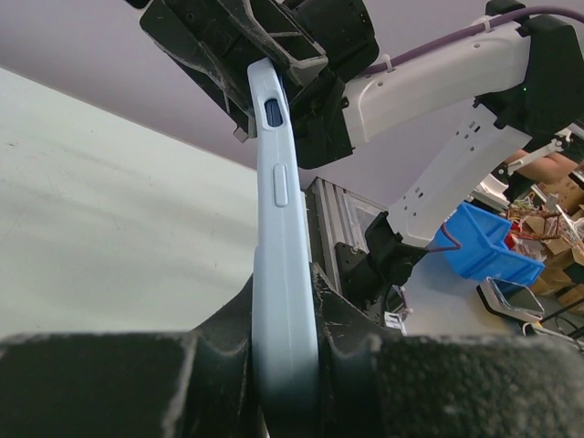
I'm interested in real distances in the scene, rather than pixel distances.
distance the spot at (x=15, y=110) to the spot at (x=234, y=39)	49.1 cm
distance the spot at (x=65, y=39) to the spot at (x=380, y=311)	71.8 cm
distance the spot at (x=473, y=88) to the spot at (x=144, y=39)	56.0 cm
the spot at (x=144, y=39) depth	62.9 cm
